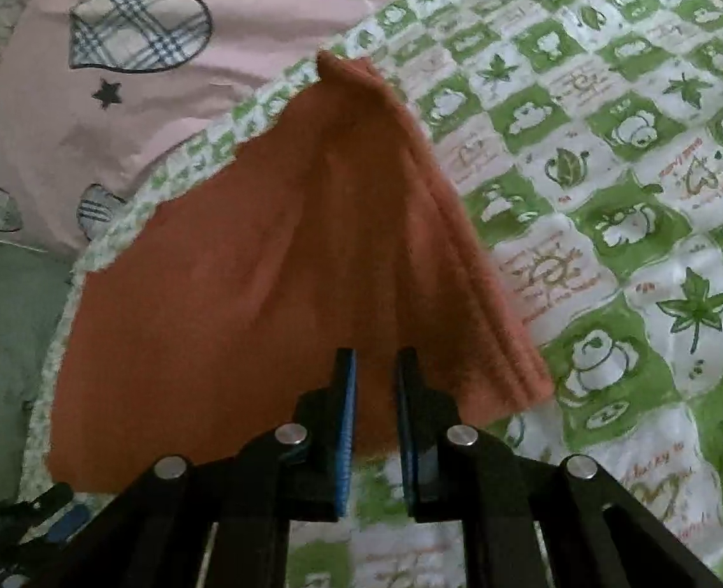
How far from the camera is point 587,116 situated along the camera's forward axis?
16.4 centimetres

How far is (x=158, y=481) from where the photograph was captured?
66mm

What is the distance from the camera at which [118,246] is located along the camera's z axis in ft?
1.619

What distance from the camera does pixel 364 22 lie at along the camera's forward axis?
0.353 m

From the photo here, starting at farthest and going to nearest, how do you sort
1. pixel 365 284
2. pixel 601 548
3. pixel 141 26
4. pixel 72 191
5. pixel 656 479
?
pixel 72 191 > pixel 141 26 > pixel 365 284 > pixel 656 479 > pixel 601 548

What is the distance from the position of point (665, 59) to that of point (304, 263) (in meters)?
0.252

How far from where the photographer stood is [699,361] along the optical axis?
8.7 centimetres

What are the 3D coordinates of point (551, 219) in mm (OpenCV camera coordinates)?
(83, -32, 156)

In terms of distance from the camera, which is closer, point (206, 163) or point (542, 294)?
point (542, 294)

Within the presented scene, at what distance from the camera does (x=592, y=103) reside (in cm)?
16.5

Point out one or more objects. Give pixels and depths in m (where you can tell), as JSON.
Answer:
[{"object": "quilt", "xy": [664, 222], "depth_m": 0.116}, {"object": "orange cloth", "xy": [262, 286]}]

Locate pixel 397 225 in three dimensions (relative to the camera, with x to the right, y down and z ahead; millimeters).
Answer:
(17, -32, 182)

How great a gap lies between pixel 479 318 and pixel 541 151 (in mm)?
102

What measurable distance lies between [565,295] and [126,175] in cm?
59.2

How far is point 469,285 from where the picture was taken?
147 millimetres

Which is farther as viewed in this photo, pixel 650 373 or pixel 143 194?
pixel 143 194

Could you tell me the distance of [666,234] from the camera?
11.3cm

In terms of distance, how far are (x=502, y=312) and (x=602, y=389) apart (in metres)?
0.046
